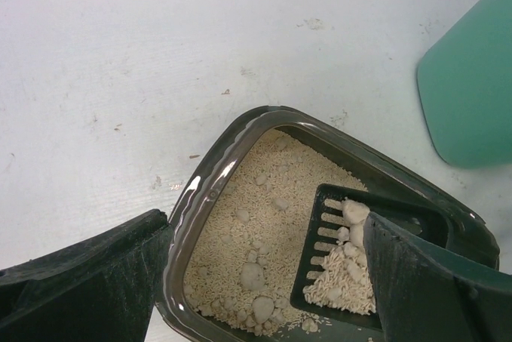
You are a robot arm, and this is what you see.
Tell me whether the litter box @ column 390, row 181 is left or right of the end effector.
A. left B. right

B

How much do the fingers need to go left or right to get in line with the mint-green plastic bin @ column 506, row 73?
A. left by 22.5 centimeters B. right by 22.5 centimeters

B

In the direction the gripper is pointing, how far off is the mint-green plastic bin?
A. 19.6 centimeters B. 34.2 centimeters

A

Suppose you drive the end effector forward by 24 centimeters. Would you still come up short of the litter box?
A. Yes B. No

B

